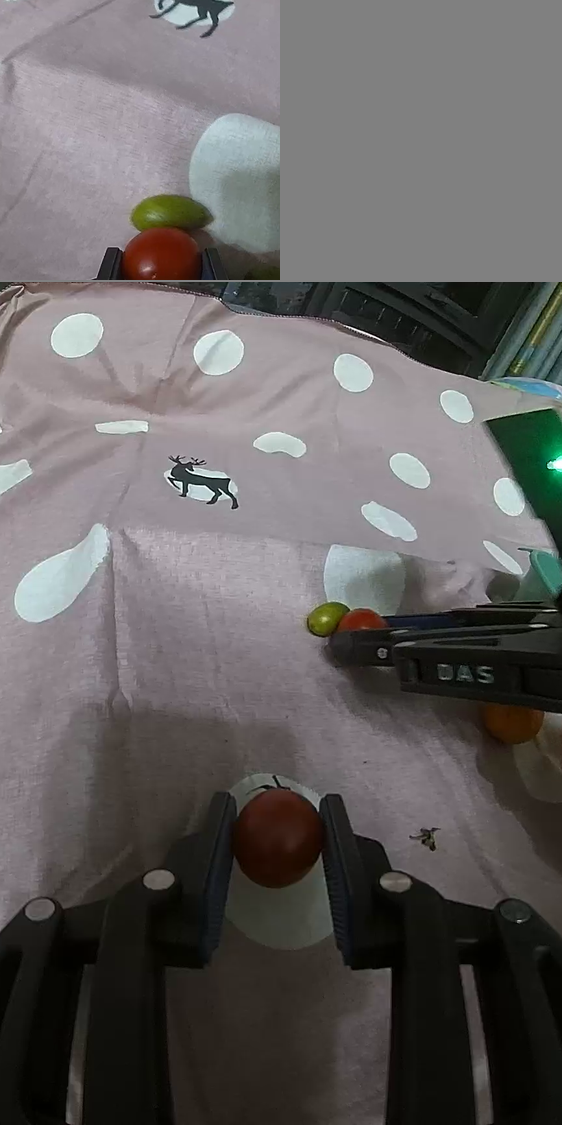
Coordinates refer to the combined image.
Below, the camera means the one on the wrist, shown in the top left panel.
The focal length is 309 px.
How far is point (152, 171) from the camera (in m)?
0.15
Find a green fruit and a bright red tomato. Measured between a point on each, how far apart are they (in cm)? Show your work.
Green fruit: at (170, 212), depth: about 13.4 cm
Bright red tomato: at (162, 268), depth: about 10.8 cm
Difference in the image plane: about 1.8 cm
Depth difference = 13.4 - 10.8 = 2.6 cm
Distance = sqrt(difference in the image plane^2 + depth difference^2) = sqrt(1.8^2 + 2.6^2) = 3.2 cm
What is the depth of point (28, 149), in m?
0.16
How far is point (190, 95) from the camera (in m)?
0.18
